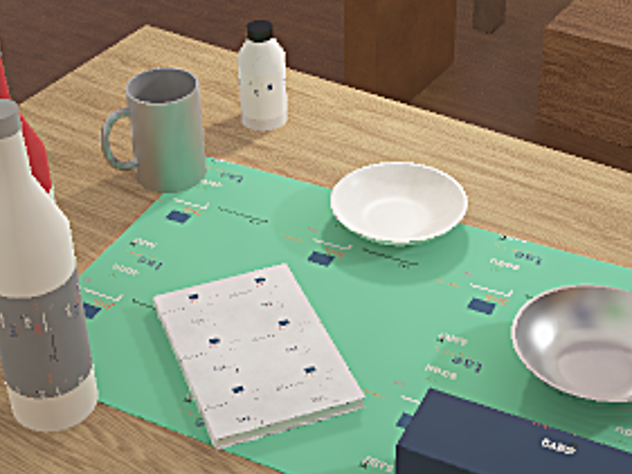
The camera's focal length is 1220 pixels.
Estimate the distance between the camera and the bottle at [32, 284].

About 0.94 meters

Which sits further from the lens, the mug at [163, 131] or pixel [385, 7]?

Pixel [385, 7]

Could you estimate how far the bowl at [399, 203] is from the camera?

About 1.29 meters

Which sits closer to the camera, pixel [59, 174] or pixel [543, 351], in this frame?

Pixel [543, 351]

Pixel [552, 320] vs pixel [124, 167], which is nearer the lens?

Pixel [552, 320]

